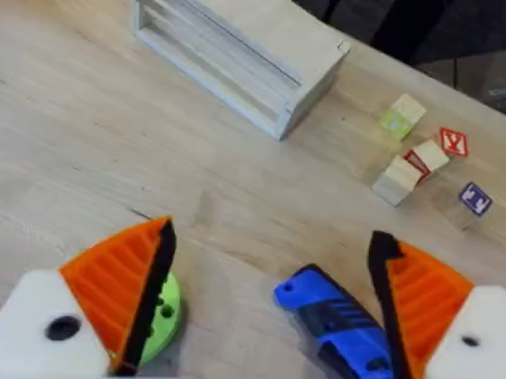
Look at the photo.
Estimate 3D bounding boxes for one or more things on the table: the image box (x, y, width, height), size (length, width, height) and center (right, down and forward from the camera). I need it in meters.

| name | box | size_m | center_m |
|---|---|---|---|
| wooden letter block | [373, 155, 49, 52] | [0.030, 0.028, 0.031] | [0.135, -0.006, 0.422] |
| wooden letter block | [434, 182, 60, 49] | [0.048, 0.033, 0.031] | [0.206, 0.016, 0.429] |
| wooden letter block | [380, 94, 46, 46] | [0.031, 0.030, 0.030] | [0.155, -0.073, 0.465] |

